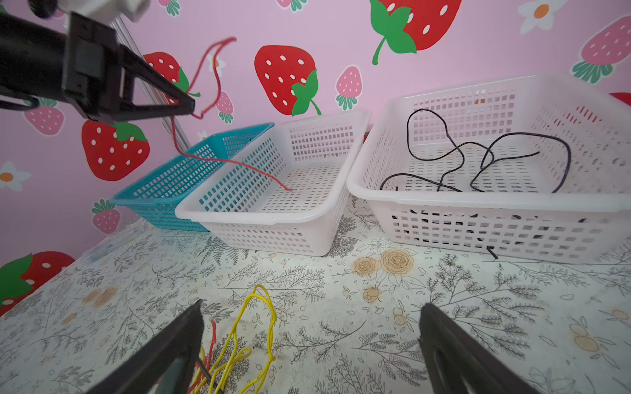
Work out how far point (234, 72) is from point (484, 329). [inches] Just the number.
28.6
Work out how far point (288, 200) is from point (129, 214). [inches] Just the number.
22.5
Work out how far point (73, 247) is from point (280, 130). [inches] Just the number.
24.1
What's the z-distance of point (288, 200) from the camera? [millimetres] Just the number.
464
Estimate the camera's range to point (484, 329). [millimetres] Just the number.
201
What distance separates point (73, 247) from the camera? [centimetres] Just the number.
57.6
